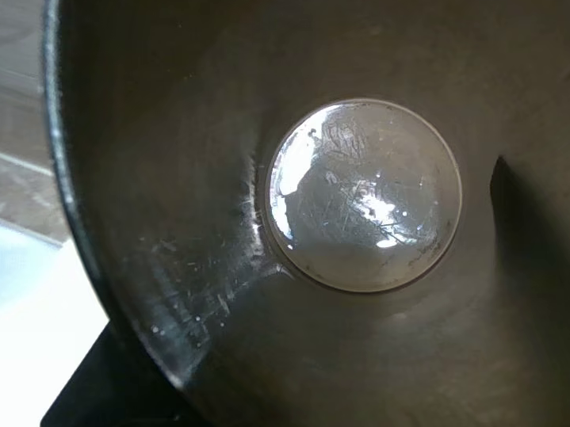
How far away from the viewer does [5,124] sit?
25.60 inches

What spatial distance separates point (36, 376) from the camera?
1.700ft

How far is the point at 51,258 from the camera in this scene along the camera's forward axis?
0.559 meters

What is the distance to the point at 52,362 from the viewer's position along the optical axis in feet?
1.709
